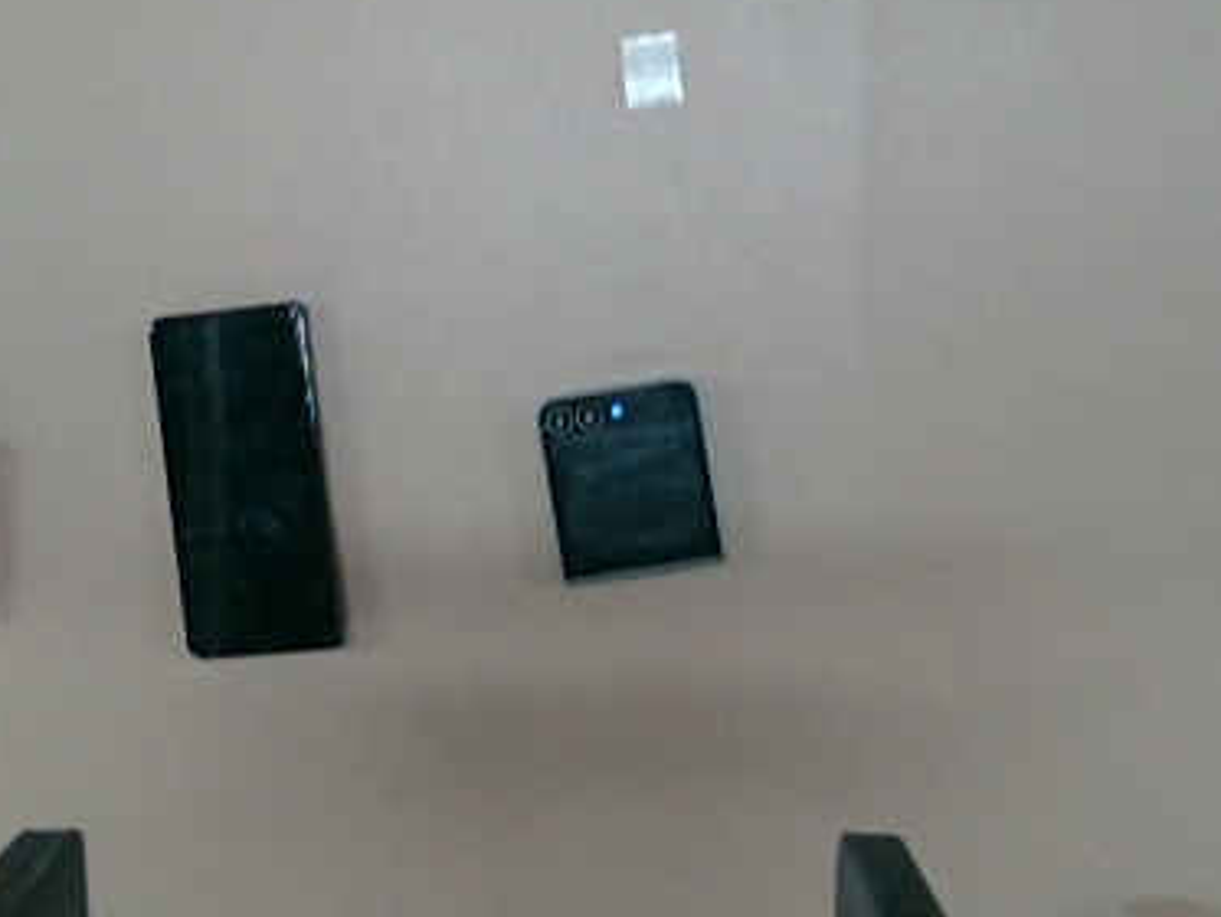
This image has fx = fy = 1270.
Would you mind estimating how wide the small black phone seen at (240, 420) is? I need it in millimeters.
73
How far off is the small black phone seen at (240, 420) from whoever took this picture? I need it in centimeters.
56.7
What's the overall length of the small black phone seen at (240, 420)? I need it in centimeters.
15.5
